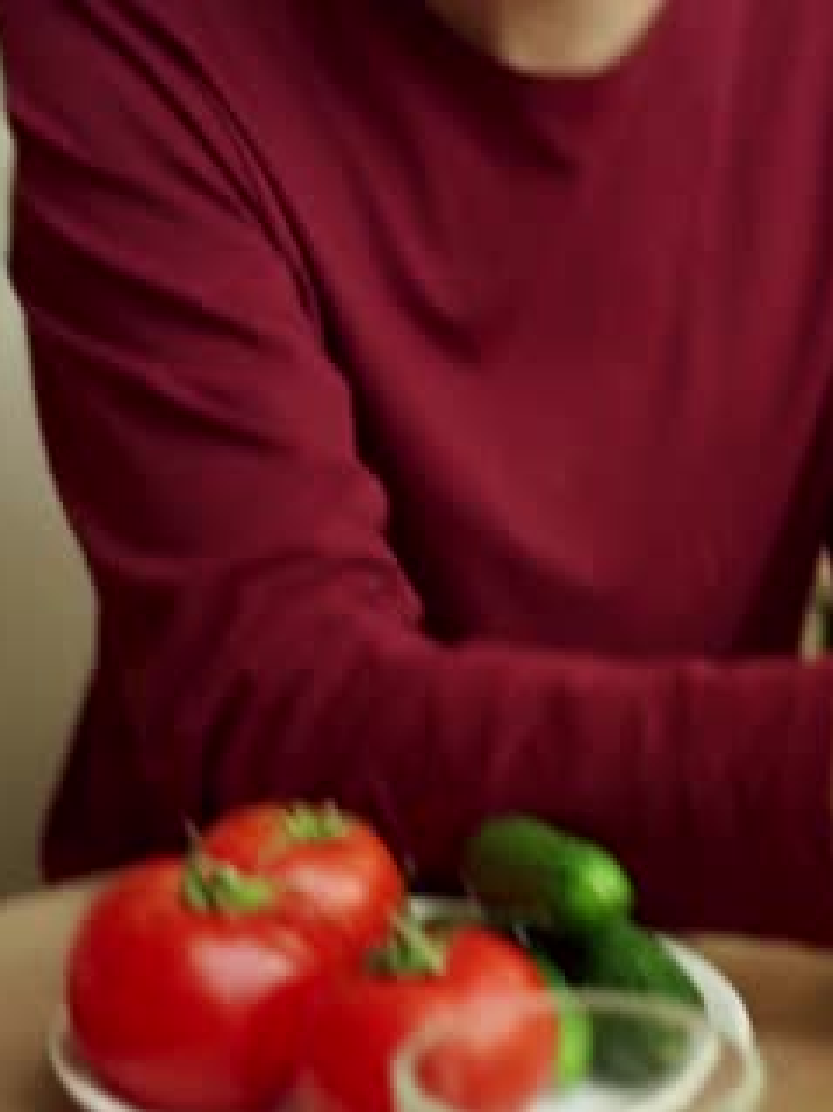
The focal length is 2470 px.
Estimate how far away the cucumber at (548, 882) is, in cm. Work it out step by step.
Edges: (463, 857), (633, 899)
Real span ~ 5.8 cm
Span in the image = sqrt((633 - 463)**2 + (899 - 857)**2) = 175 px
Depth = focal length * real span / span in the image = 2470 * 5.8 / 175 = 81.9 cm
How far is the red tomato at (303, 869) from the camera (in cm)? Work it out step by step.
Edges: (217, 818), (388, 933)
Real span ~ 6.7 cm
Span in the image = sqrt((388 - 217)**2 + (933 - 818)**2) = 206 px
Depth = focal length * real span / span in the image = 2470 * 6.7 / 206 = 80.3 cm
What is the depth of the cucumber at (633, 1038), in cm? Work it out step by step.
Edges: (631, 920), (631, 1083)
Real span ~ 5.2 cm
Span in the image = 1083 - 920 = 163 px
Depth = focal length * real span / span in the image = 2470 * 5.2 / 163 = 78.8 cm
